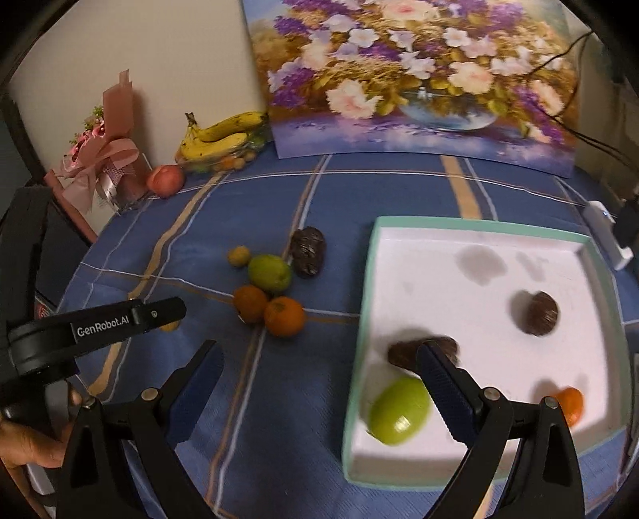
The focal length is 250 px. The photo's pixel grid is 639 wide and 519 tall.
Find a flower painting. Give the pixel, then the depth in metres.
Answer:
(419, 76), 0.257 metres

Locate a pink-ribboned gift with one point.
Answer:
(104, 160)

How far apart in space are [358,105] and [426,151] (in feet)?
0.438

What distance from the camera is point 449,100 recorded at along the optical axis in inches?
10.56

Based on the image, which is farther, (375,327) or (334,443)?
(375,327)

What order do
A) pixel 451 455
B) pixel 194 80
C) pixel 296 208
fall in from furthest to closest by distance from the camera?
1. pixel 194 80
2. pixel 296 208
3. pixel 451 455

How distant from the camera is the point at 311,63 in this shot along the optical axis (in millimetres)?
283

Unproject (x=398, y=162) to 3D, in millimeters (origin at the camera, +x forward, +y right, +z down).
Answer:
(337, 124, -173)

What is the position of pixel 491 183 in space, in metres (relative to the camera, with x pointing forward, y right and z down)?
(0.271, 0.249, -0.131)

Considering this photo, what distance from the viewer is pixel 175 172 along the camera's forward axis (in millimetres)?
432

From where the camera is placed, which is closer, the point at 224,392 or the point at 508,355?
the point at 508,355

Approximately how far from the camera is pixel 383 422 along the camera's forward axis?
0.127 m

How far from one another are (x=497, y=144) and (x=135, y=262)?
64.9 centimetres

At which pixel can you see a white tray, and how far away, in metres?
(459, 248), 0.224 metres

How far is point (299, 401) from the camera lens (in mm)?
177

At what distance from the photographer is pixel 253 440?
0.161m

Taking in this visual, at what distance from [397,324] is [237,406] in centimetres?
15.5

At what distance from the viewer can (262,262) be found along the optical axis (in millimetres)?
229

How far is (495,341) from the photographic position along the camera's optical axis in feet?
0.534

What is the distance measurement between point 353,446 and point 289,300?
13.1 centimetres
